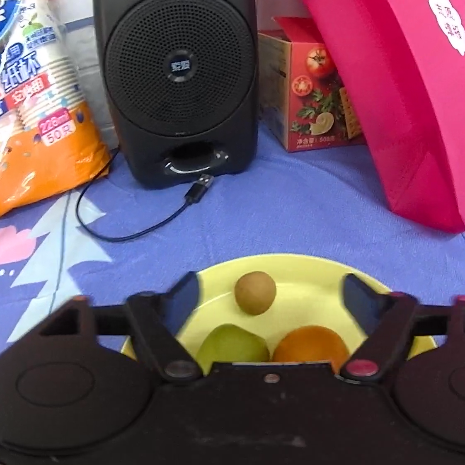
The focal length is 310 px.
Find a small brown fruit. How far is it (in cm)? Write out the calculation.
Location: (255, 293)
Endpoints: (252, 272), (258, 315)
Size in pixels = √((258 - 252)² + (315 - 272)²) = 43 px
Actual size ≈ 2.6 cm
Depth = focal length · actual size / size in pixels = 310 · 2.6 / 43 = 18.7 cm
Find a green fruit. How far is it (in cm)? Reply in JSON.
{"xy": [232, 345], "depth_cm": 13.5}
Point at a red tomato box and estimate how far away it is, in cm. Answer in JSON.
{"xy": [313, 96], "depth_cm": 27.5}
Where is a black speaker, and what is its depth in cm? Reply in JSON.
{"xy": [180, 54], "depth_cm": 20.1}
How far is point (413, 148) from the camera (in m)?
0.207
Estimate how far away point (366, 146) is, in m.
0.319
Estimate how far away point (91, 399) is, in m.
0.043
